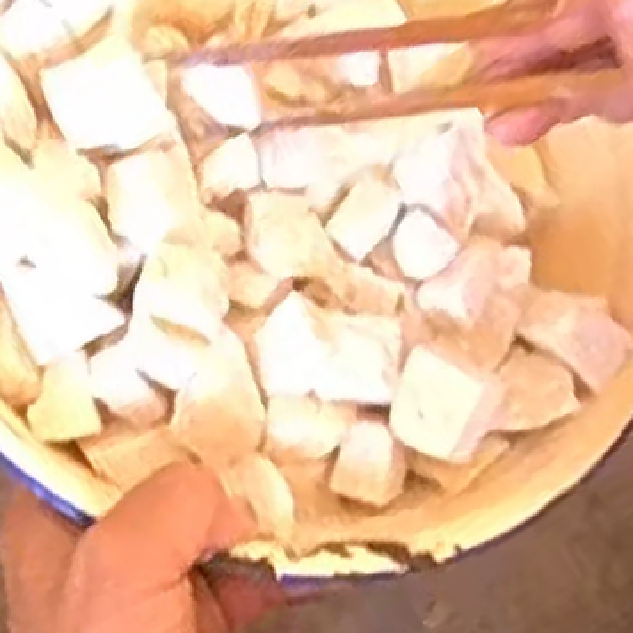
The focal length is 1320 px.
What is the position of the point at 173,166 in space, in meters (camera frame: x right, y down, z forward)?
(-0.042, -0.044, 0.385)

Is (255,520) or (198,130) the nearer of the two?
(255,520)

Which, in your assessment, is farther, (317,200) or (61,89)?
(317,200)

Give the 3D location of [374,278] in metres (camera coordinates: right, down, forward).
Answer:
(0.017, -0.012, 0.404)

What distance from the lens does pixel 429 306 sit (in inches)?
15.85

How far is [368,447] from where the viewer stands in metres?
0.388

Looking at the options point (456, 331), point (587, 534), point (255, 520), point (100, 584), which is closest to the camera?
point (100, 584)

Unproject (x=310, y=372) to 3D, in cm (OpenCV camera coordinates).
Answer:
(-0.2, 1.6, 38.5)

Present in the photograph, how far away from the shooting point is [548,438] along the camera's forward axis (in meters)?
0.399

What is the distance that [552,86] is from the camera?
346 millimetres

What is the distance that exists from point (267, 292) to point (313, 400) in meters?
0.035

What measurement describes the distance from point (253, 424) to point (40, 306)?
69mm

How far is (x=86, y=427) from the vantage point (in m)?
0.371

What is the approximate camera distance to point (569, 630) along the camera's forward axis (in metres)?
0.796

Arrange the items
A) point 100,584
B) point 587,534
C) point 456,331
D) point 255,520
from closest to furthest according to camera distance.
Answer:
point 100,584 → point 255,520 → point 456,331 → point 587,534

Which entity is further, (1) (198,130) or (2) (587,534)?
(2) (587,534)

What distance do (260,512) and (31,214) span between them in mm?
105

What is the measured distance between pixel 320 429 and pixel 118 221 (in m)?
0.083

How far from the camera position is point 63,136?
14.76 inches

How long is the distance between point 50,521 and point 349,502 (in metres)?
0.095

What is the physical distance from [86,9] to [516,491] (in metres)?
0.191

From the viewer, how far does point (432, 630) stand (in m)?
0.804

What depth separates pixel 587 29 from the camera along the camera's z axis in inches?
12.48
